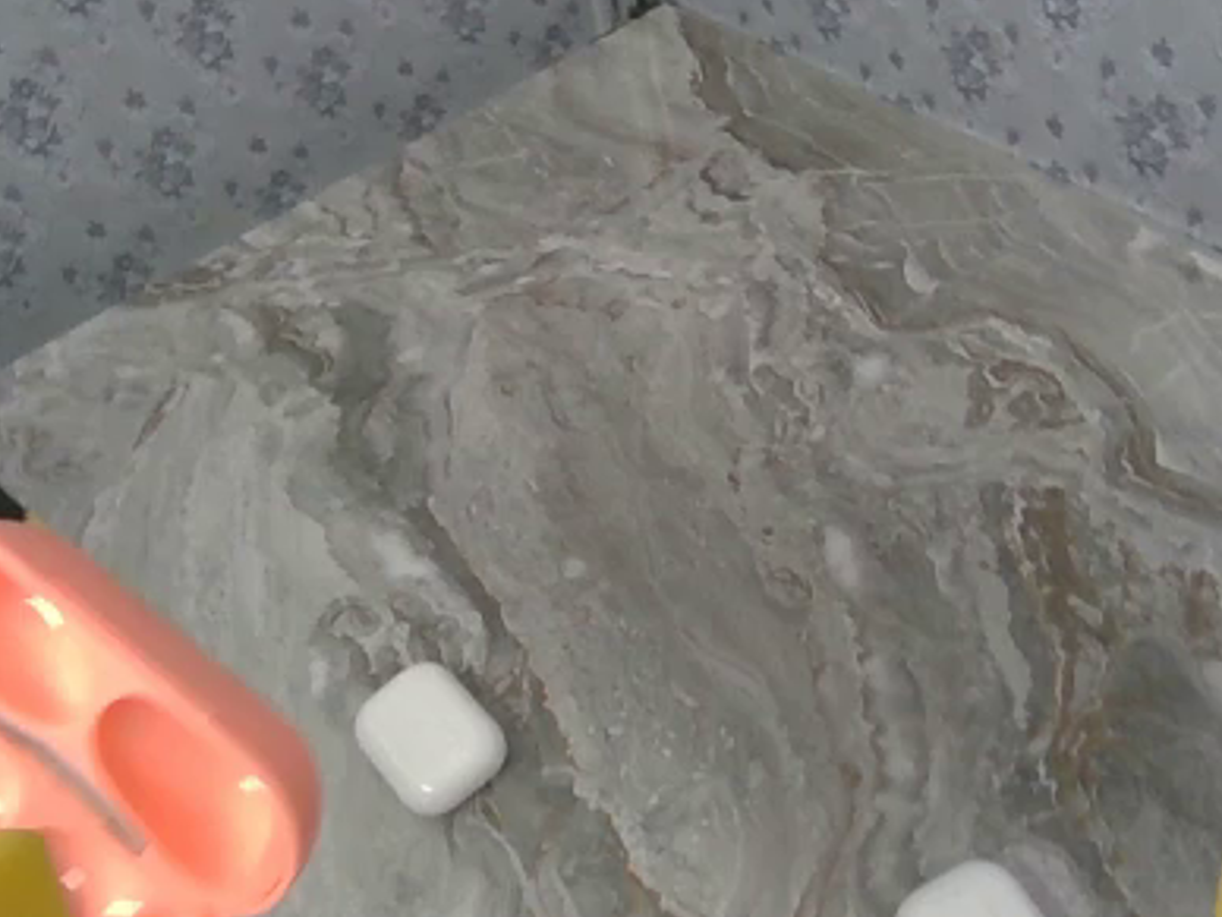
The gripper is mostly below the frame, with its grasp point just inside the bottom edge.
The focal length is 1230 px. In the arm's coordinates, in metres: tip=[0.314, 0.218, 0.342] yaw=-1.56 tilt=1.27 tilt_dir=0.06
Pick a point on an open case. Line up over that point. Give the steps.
Open case: pixel (58, 801)
Spot straight below the gripper: below the image
Error right in the image ~ -0.073 m
Error up in the image ~ 0.028 m
Image right, in the arm's axes = (cos(yaw), sin(yaw)) = (cos(-1.56), sin(-1.56)) = (0.011, -1.000)
Image up, in the arm's axes = (-sin(yaw), cos(yaw)) = (1.000, 0.011)
Move = error right * image right + error up * image up = -0.073 * (0.011, -1.000) + 0.028 * (1.000, 0.011) = (0.027, 0.073) m
Goal = tip + move = (0.314, 0.218) + (0.027, 0.073) = (0.341, 0.291) m
Distance to move = sqrt(0.027**2 + 0.073**2) = 0.078 m
Lined up before moving (within 0.02 m)? 0.078 >= 0.02, so no
